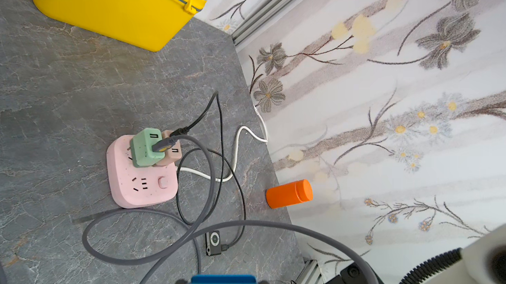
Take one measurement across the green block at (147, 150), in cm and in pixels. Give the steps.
Actual span ≈ 4.6 cm
Edges: (143, 129), (150, 165)
Span in the image = √((150 - 143)² + (165 - 129)²) = 37 px
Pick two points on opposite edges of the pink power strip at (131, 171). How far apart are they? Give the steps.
Actual span ≈ 10.2 cm
Edges: (108, 175), (174, 164)
Span in the image = √((174 - 108)² + (175 - 164)²) = 67 px
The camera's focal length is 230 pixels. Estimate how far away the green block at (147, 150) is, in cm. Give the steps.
Distance = focal length × actual span / span in the image = 230 × 4.6 / 37 = 28.6 cm
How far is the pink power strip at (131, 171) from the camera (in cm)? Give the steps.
Distance = focal length × actual span / span in the image = 230 × 10.2 / 67 = 35.0 cm
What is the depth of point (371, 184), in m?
0.647
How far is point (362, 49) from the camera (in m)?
0.613
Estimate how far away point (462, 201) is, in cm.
53.9
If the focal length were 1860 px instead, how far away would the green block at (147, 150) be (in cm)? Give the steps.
Distance = focal length × actual span / span in the image = 1860 × 4.6 / 37 = 231.2 cm
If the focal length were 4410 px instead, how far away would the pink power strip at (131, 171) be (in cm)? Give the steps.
Distance = focal length × actual span / span in the image = 4410 × 10.2 / 67 = 671.4 cm
